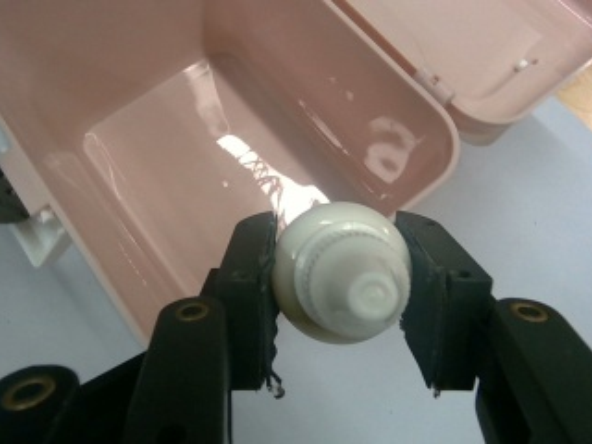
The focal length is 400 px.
Of the two, the white bottle at 339,272 and the lid at 502,45, the one nearest the camera is the white bottle.
Of the latch at 39,237 and the surface at 487,76, the more remote from the camera is the surface at 487,76.
As the crow flies, the latch at 39,237 to the lid at 502,45 is 26.9 cm.
The depth of the surface at 187,189 is 29.9 cm.
The straight-line distance between the white bottle at 339,272 and the surface at 370,24 is 16.6 cm.
The distance separating the surface at 187,189 and the surface at 339,108 is roughly 12.6 cm.
